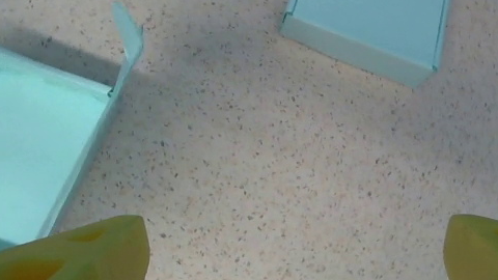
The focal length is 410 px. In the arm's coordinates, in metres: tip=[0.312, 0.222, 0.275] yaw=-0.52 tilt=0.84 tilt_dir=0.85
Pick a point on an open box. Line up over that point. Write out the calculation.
Open box: at (19, 154)
Going straight down, the gripper lands at: (226, 238)
Offset right in the picture ≈ -0.167 m
Offset up in the picture ≈ 0.062 m
Picture right, in the arm's axes = (cos(yaw), sin(yaw)) = (cos(-0.52), sin(-0.52)) = (0.868, -0.497)
Picture up, in the arm's axes = (-sin(yaw), cos(yaw)) = (0.497, 0.868)
Move = offset right · picture right + offset up · picture up = -0.167 · (0.868, -0.497) + 0.062 · (0.497, 0.868) = (-0.114, 0.137) m
Target = tip + move = (0.312, 0.222) + (-0.114, 0.137) = (0.198, 0.359) m
Distance to move = √((-0.114)² + 0.137²) = 0.178 m
Already lined up (within 0.02 m)? 0.178 ≥ 0.02, so no
